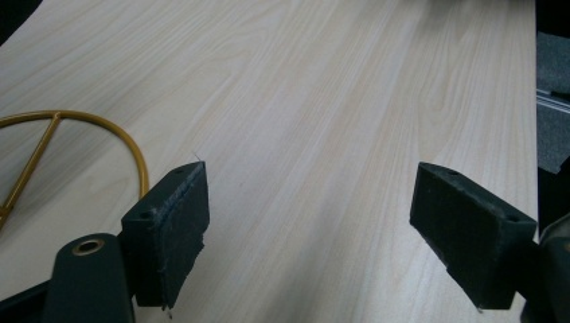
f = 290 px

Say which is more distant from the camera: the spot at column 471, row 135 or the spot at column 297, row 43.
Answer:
spot at column 297, row 43
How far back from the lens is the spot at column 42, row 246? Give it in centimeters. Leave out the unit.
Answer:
15.9
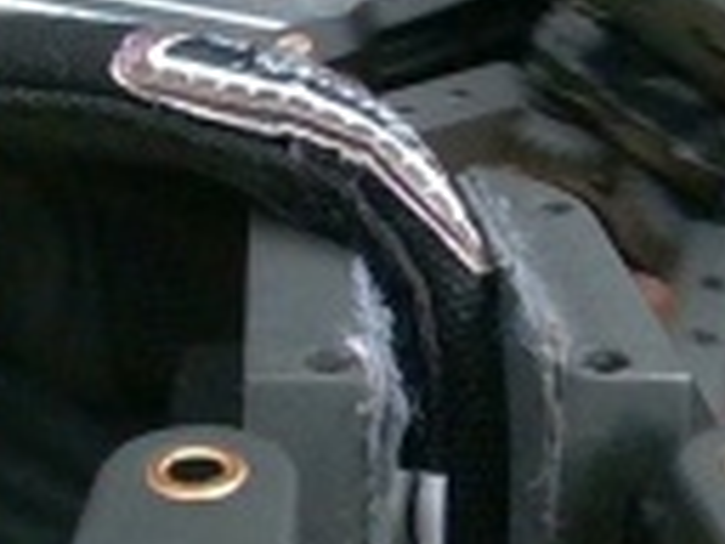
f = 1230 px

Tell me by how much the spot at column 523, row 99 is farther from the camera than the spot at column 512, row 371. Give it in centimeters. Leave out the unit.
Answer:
13.1
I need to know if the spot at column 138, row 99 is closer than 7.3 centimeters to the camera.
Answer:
nope
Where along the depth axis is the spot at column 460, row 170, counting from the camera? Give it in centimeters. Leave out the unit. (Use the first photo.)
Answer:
19.2
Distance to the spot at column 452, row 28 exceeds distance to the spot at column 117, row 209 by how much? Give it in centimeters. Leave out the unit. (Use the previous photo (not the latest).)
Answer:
10.9
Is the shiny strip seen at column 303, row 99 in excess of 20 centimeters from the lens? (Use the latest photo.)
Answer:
nope
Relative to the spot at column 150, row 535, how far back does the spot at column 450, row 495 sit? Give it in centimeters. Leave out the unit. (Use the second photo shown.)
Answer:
2.7
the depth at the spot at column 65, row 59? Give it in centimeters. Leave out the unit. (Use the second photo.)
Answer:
9.8
